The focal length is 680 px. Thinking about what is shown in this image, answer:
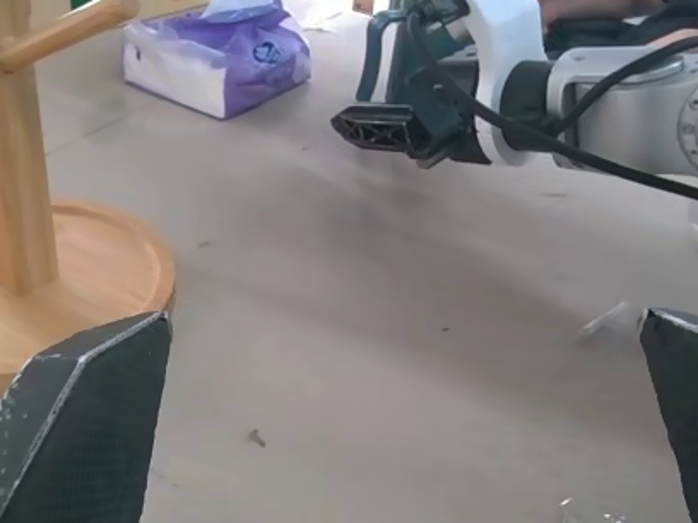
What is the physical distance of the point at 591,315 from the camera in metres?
0.339

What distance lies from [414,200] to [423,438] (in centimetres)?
18.9

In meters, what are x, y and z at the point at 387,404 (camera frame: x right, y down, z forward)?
(0.015, 0.057, 0.265)

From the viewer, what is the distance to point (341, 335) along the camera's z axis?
0.971 ft

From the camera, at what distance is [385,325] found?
306 millimetres

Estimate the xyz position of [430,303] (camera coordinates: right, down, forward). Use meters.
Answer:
(0.039, 0.021, 0.326)

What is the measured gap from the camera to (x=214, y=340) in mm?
281

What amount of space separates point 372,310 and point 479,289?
62 millimetres

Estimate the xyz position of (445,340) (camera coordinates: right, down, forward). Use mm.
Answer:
(44, 36, 304)

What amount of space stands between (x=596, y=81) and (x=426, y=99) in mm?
90

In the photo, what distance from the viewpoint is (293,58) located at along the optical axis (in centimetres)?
50.7

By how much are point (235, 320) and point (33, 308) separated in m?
0.081

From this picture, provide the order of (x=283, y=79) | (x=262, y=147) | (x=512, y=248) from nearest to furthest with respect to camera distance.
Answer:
(x=512, y=248) → (x=262, y=147) → (x=283, y=79)

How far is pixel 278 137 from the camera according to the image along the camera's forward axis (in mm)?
457

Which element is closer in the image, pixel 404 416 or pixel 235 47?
pixel 404 416

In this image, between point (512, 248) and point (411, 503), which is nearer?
point (411, 503)

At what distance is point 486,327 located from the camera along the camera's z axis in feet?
1.041

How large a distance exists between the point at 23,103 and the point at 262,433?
0.143 m

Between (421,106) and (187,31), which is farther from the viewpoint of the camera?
(187,31)

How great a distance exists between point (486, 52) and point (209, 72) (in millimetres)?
199

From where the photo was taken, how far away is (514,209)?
1.379 ft

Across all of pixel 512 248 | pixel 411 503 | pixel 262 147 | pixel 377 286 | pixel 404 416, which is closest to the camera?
pixel 411 503

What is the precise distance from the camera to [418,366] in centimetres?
28.6
